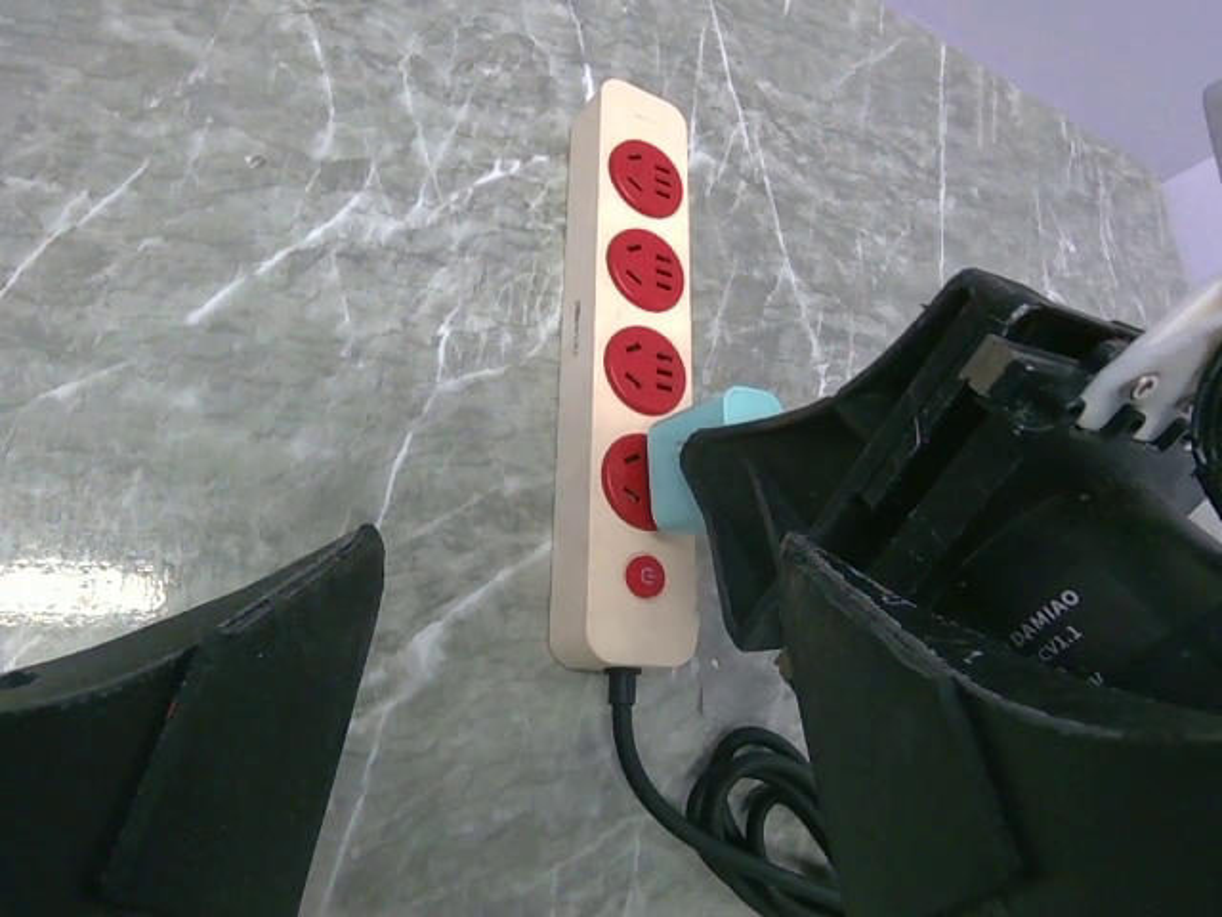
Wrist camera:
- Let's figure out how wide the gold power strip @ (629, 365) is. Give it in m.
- My estimate is 0.051 metres.
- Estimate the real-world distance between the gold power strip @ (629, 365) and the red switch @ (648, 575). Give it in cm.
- Somewhere around 7.9 centimetres.
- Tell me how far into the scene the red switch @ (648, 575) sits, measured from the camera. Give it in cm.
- Roughly 26.4 centimetres.
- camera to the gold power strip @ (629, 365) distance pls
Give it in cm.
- About 28.4 centimetres.
